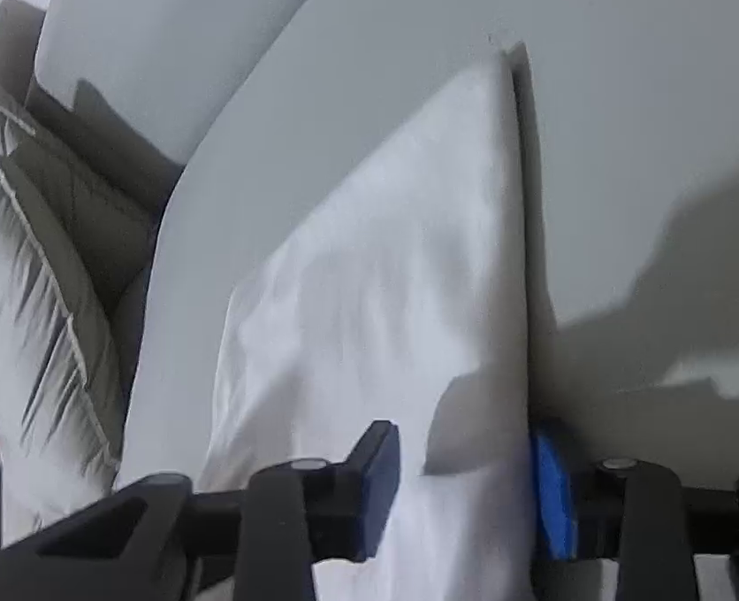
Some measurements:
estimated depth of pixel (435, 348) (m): 0.185
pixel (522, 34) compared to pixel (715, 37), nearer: pixel (715, 37)
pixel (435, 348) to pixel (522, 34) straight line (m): 0.120
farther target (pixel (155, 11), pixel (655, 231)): pixel (155, 11)
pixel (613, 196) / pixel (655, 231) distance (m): 0.020
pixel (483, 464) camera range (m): 0.145
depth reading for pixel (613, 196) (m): 0.158
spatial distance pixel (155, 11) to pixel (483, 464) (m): 0.602
